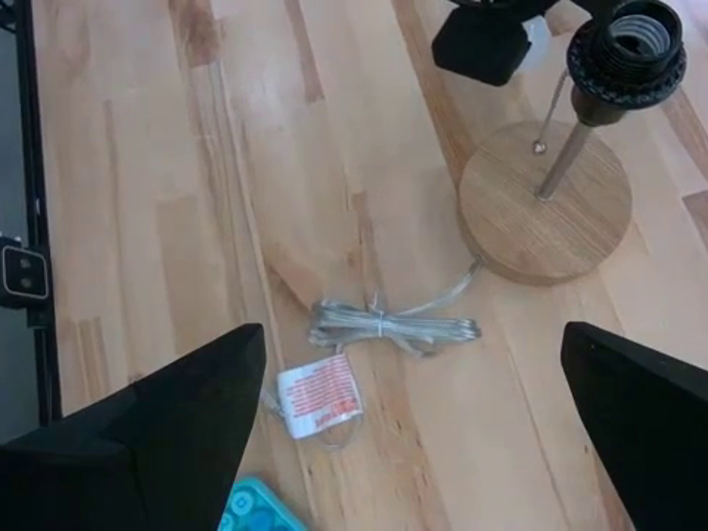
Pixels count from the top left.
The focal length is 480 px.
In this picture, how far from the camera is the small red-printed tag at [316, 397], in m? 0.383 metres or so.
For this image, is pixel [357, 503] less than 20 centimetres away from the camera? No
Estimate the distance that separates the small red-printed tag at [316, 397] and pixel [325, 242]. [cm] Roughly 13.7 centimetres in a straight line.
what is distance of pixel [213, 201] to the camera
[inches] Close to 18.4 inches.
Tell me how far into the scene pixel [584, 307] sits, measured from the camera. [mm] Close to 394 millimetres.
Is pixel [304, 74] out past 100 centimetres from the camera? No
